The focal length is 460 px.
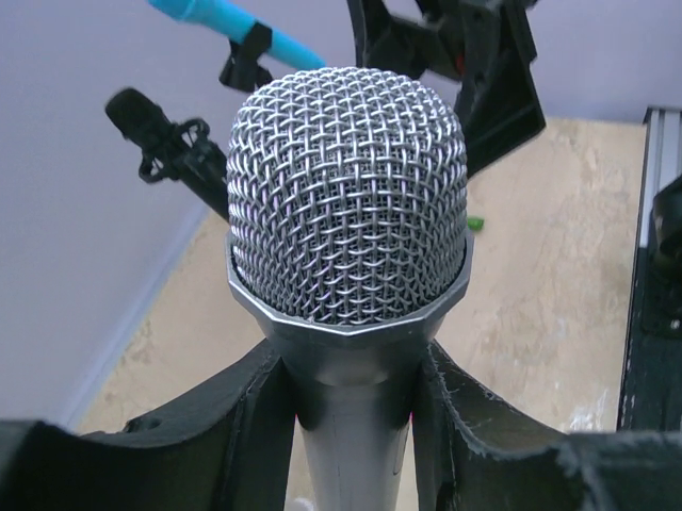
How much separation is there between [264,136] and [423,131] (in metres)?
0.03

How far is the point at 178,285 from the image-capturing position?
2.597 ft

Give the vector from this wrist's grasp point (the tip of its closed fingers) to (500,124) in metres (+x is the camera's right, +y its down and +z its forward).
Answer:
(0.091, -0.105, 0.121)

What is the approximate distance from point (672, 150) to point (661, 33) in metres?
0.17

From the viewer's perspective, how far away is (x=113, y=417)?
69.2 centimetres

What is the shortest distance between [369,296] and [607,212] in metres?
0.69

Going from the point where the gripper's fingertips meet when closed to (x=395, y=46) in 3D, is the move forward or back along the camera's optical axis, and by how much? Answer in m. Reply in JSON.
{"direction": "forward", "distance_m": 0.170}

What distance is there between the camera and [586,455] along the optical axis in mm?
31

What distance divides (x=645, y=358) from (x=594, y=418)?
100mm

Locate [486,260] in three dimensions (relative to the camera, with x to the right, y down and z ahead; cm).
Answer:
(21.4, 0.7, 65.6)

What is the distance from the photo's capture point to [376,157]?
7.0cm

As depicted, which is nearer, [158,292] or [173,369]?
[173,369]

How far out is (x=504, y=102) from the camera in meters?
0.26

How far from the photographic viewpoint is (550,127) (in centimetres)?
75.4

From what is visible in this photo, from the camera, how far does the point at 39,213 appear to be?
640mm

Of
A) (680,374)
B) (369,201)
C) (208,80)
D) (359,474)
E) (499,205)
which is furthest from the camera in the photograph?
(208,80)

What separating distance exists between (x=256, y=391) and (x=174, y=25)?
0.83m

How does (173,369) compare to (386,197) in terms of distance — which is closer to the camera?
(386,197)

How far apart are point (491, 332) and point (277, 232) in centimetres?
57.4

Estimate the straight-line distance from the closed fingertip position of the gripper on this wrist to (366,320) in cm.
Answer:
7.2

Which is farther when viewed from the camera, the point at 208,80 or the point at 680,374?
the point at 208,80

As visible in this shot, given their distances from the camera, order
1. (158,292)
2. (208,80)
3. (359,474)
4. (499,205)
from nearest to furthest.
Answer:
1. (359,474)
2. (499,205)
3. (158,292)
4. (208,80)

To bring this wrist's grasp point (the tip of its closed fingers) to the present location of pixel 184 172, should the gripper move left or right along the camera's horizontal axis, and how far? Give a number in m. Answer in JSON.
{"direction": "left", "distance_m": 0.170}

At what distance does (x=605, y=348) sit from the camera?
545mm

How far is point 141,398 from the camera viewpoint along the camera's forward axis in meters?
0.70

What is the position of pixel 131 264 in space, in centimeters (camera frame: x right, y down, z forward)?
(-34.1, 1.5, 78.1)

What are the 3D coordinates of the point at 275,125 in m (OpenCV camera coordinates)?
(-0.010, -0.020, 0.073)
